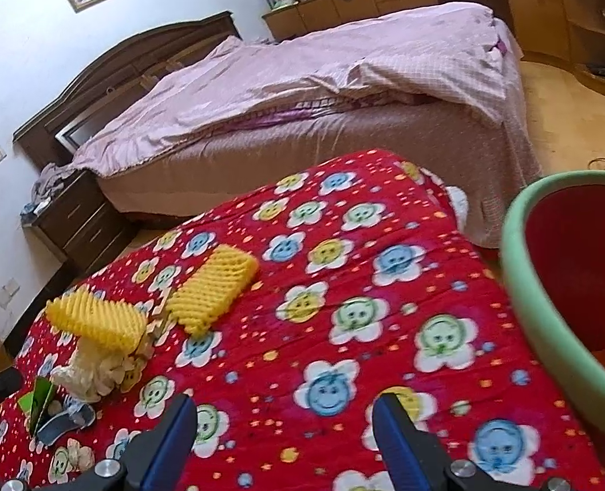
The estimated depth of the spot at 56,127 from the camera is 168 cm.
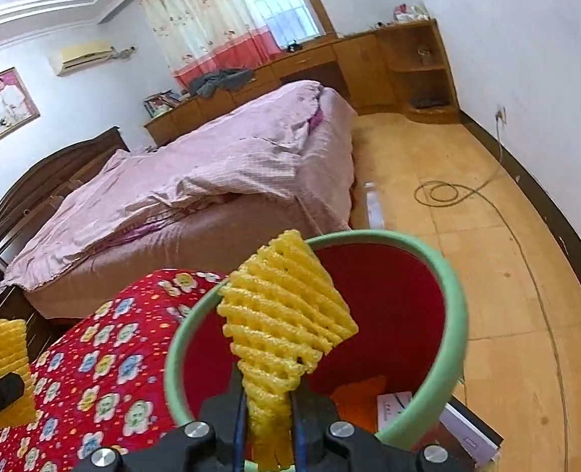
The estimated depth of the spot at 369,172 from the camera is 175 cm.
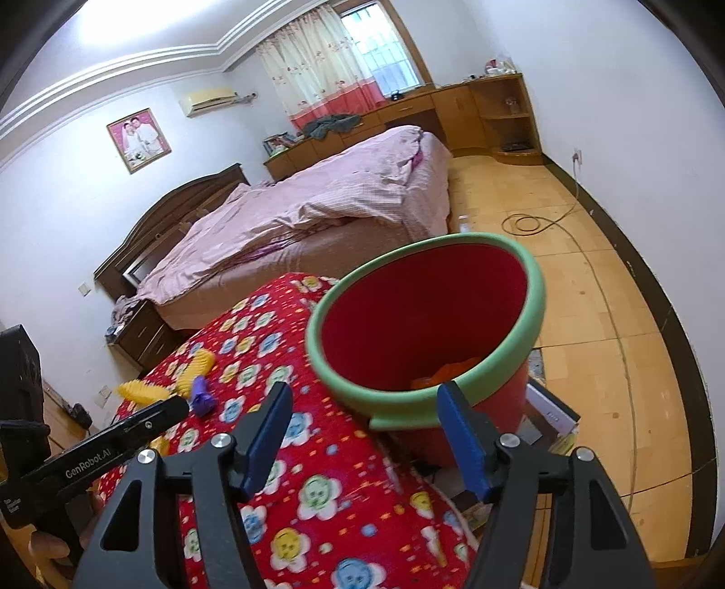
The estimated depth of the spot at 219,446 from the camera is 7 cm.
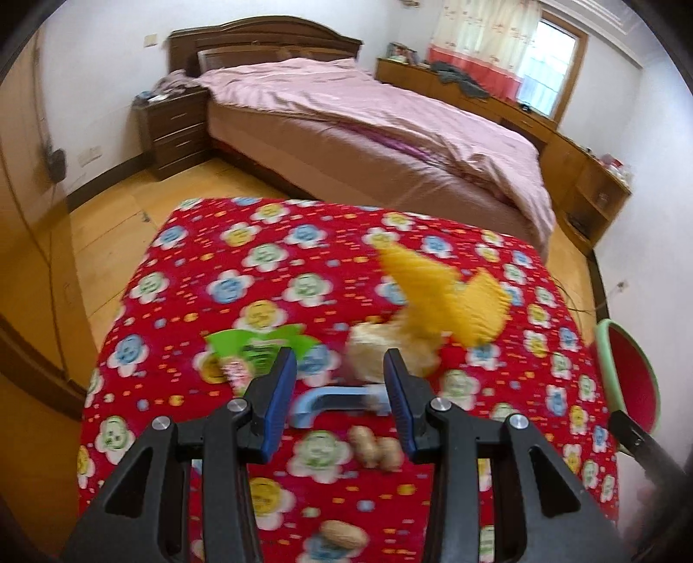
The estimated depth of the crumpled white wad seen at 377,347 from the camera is 17 cm.
